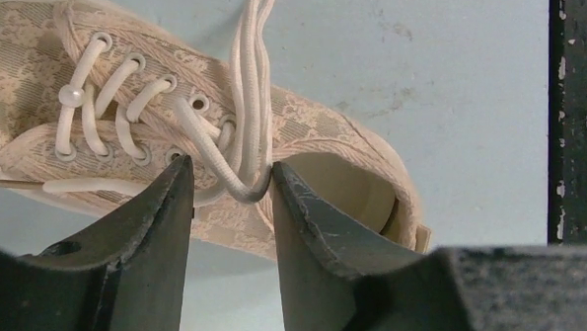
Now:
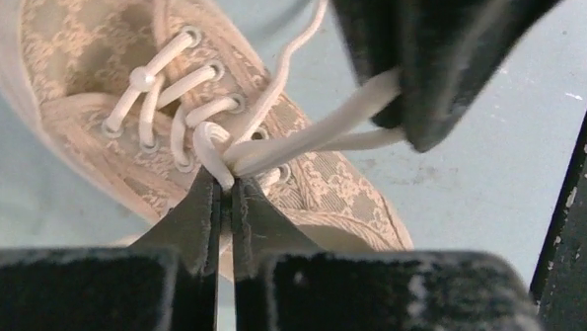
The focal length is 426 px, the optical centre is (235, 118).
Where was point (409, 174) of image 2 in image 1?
[386, 103]
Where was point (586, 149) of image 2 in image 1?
[562, 15]
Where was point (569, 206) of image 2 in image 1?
[563, 78]
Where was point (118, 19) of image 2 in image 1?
[36, 54]
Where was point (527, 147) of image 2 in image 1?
[499, 35]
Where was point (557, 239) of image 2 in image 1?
[561, 114]
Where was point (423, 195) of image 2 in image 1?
[407, 118]
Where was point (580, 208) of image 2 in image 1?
[575, 76]
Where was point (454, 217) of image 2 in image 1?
[446, 129]
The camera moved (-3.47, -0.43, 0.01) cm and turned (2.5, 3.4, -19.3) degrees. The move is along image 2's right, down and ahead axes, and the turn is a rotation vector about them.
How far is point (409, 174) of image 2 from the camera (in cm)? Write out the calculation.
In image 1: (386, 103)
Lens distortion: small
Corrected for the turn = (386, 103) rotated by (-2.5, -3.4, 19.3) degrees = (352, 167)
Disparity in x = 352 - 409 = -57 px
Pixels from centre = 352 - 235 = 117 px
Depth = (focal length * move right - pixels from centre * move ahead) / disparity = (426 * (-3.47) - 117 * 0.01) / (-57) = (-1478.22 - 1.17) / (-57) = -1479.39 / (-57) = 26.0 cm
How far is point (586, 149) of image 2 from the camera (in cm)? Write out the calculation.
In image 1: (562, 15)
Lens distortion: small
Corrected for the turn = (562, 15) rotated by (-2.5, -3.4, 19.3) degrees = (534, 142)
Disparity in x = 534 - 586 = -52 px
Pixels from centre = 534 - 235 = 299 px
Depth = (focal length * move right - pixels from centre * move ahead) / disparity = (426 * (-3.47) - 299 * 0.01) / (-52) = (-1478.22 - 2.99) / (-52) = -1481.21 / (-52) = 28.5 cm
